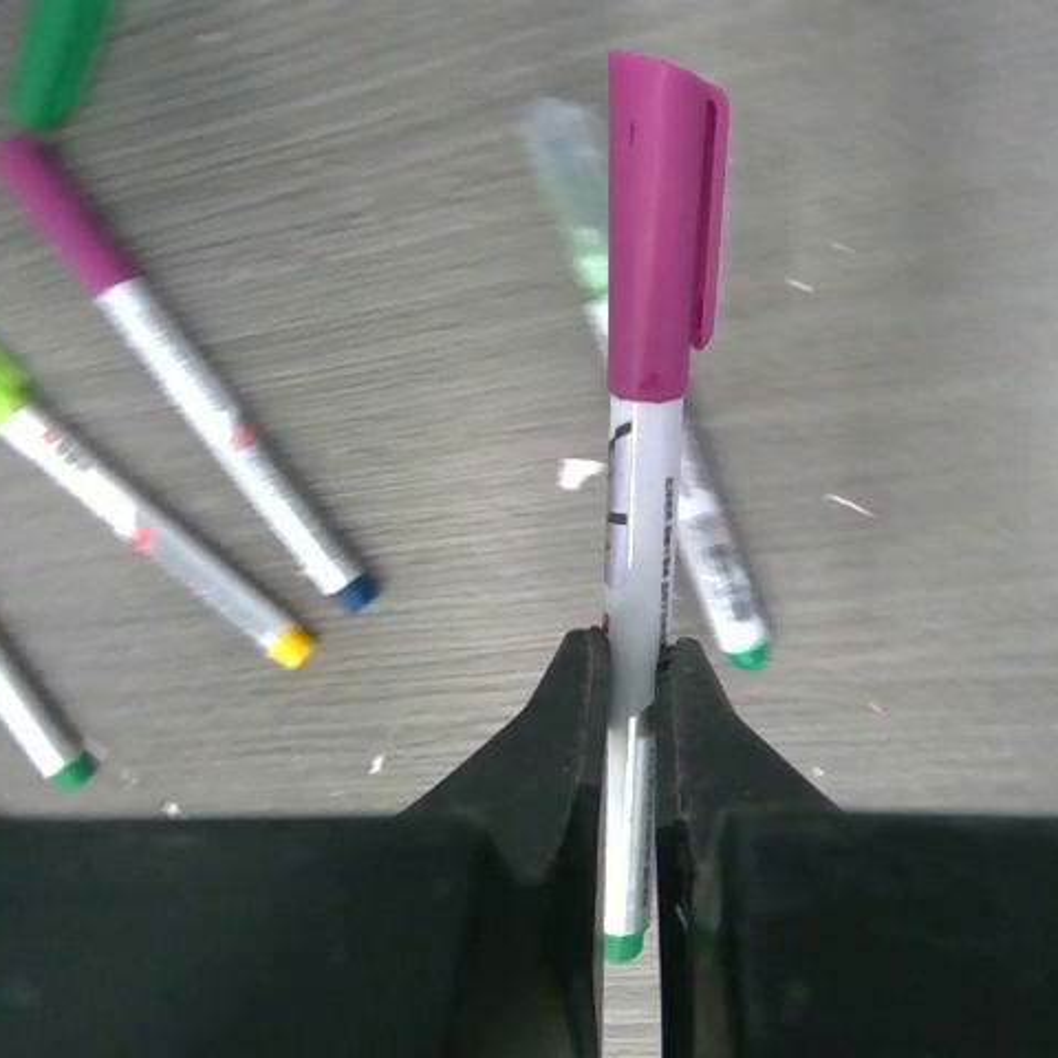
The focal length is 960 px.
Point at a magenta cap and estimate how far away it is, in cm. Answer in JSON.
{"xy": [664, 104], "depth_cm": 11.4}
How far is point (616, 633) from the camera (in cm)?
13.4
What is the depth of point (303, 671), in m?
0.266
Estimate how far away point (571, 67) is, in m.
0.206
